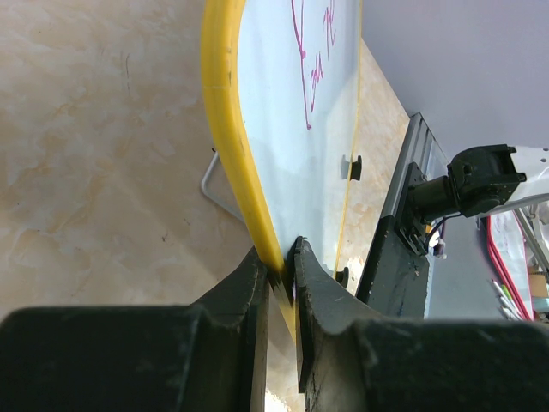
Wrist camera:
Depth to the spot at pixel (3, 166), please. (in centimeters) about 18.0 cm
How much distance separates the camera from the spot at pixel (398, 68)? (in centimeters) about 72.0 cm
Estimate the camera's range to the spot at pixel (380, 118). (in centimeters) about 60.1 cm
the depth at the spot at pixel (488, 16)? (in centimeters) about 60.8 cm
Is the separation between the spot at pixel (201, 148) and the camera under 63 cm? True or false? true
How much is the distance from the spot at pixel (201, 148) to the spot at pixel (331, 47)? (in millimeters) about 140 mm
